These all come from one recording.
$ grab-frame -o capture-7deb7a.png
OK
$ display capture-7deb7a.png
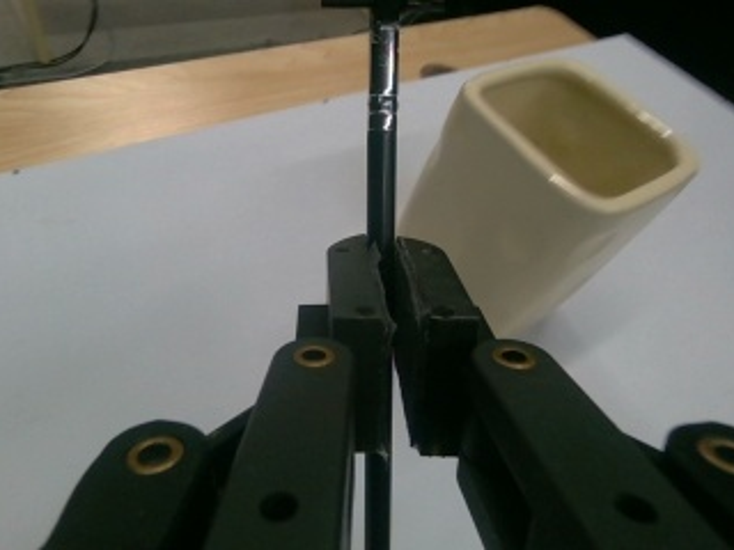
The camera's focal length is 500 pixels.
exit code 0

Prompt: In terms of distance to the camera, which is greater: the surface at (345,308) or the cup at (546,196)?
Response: the cup at (546,196)

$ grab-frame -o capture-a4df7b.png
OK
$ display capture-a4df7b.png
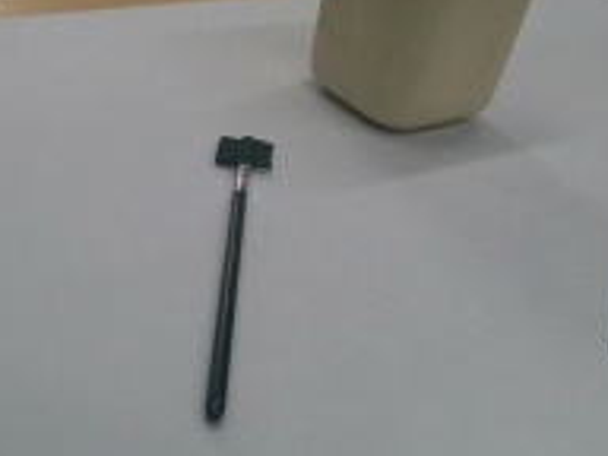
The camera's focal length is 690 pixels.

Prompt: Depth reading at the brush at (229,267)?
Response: 24.3 cm

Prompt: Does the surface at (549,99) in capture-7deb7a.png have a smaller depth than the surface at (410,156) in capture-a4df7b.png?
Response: yep

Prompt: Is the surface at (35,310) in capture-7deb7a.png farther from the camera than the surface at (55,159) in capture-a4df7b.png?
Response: nope

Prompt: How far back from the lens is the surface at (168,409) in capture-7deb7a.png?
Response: 20.1 cm

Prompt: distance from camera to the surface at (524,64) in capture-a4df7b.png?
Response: 47.9 cm

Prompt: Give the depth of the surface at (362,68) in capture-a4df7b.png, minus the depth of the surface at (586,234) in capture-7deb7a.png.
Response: 16.8 cm

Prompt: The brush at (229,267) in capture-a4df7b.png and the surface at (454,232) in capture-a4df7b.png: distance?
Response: 10.4 cm

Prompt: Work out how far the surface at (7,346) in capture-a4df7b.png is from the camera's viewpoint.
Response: 19.9 cm

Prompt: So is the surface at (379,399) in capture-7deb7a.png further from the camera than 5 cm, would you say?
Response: yep

